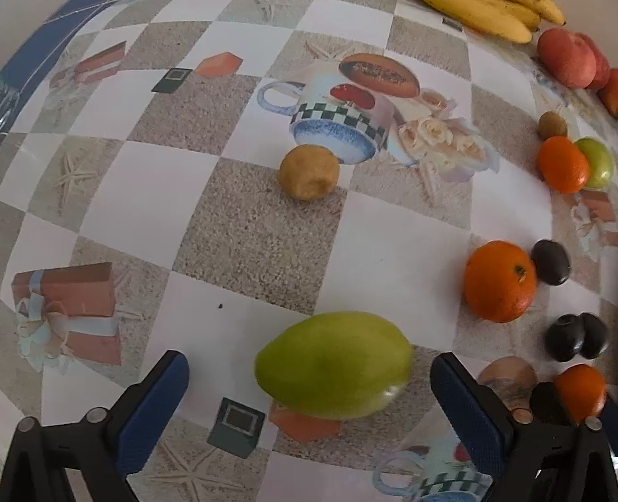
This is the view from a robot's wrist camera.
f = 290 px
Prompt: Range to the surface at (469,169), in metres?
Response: 0.143 m

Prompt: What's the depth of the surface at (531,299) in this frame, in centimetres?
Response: 10.1 cm

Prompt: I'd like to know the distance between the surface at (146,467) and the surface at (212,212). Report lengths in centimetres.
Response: 12.9 cm

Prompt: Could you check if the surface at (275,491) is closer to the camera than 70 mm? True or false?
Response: false

